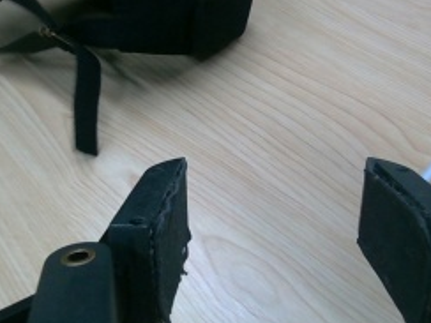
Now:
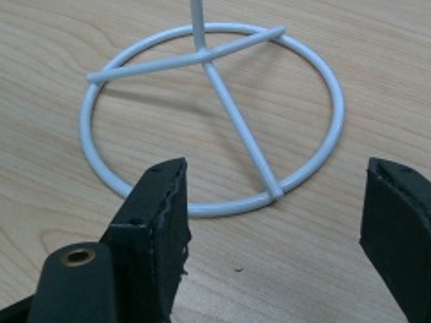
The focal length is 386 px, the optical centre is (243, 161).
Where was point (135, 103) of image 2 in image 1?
out of view
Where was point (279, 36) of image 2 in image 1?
out of view
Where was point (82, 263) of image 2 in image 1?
on the gripper
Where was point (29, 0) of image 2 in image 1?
[307, 70]
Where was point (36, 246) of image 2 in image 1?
out of view
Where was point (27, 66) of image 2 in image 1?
[323, 153]
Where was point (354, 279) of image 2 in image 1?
out of view
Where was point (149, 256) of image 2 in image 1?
on the gripper
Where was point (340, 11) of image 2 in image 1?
out of view
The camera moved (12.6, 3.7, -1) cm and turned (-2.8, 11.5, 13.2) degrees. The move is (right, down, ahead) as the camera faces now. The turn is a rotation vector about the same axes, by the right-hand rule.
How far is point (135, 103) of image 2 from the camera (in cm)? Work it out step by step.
Same point in image 1: out of view, so can't triangulate
Estimated depth: about 20.6 cm
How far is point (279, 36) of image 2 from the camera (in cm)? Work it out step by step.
Same point in image 1: out of view, so can't triangulate
Estimated depth: about 23.1 cm
